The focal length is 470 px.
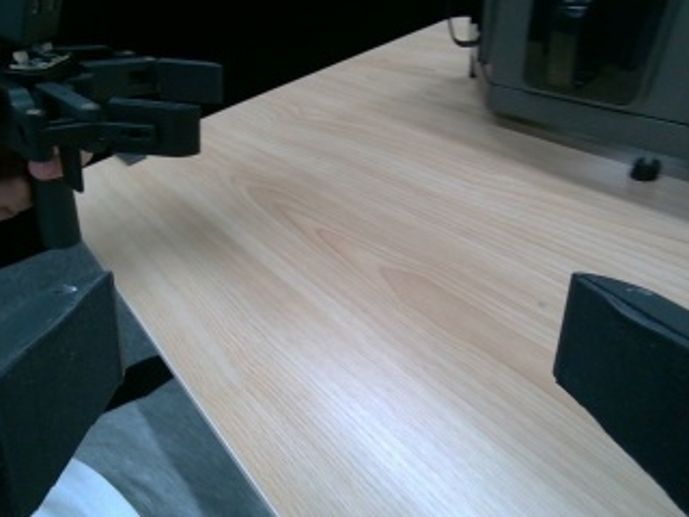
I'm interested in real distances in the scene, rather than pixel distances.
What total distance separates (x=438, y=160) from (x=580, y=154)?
0.345 ft

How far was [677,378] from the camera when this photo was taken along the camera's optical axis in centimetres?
7.4

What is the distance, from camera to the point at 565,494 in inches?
6.91

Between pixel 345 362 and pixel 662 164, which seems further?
pixel 662 164

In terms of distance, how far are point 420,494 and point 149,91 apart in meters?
0.283

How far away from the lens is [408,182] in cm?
37.9

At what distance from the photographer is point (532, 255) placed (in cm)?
28.7

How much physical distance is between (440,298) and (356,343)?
5.6 cm

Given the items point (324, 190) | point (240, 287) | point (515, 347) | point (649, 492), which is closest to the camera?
point (649, 492)

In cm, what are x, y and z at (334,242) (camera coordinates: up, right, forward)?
(1.1, -0.7, 32.4)

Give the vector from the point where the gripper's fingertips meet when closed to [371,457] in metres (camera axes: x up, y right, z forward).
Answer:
(-0.073, 0.013, 0.081)

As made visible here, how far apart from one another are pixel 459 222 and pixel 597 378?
0.790 ft

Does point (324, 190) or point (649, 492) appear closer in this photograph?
point (649, 492)

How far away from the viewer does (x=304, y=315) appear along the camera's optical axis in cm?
26.8

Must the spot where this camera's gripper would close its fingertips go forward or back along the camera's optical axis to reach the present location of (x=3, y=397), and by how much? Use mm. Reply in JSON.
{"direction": "back", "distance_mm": 56}

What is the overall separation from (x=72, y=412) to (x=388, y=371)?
0.565 ft

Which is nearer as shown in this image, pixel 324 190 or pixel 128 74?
pixel 128 74

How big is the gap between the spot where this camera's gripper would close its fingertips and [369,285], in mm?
171

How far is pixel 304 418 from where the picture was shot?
0.695ft

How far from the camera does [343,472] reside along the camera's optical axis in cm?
19.0

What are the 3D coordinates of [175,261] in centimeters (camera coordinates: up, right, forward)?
(-0.2, -12.2, 32.8)

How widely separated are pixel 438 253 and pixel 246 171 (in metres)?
0.218

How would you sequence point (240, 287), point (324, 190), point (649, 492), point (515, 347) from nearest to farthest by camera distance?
1. point (649, 492)
2. point (515, 347)
3. point (240, 287)
4. point (324, 190)

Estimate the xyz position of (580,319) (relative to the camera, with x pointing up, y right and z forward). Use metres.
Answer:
(-0.012, 0.044, 0.092)

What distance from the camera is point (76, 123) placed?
0.767 feet

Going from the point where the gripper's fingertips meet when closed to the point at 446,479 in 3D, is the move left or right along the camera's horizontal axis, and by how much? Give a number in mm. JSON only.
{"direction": "right", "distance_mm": 41}

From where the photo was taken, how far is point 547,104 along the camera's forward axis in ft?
1.089
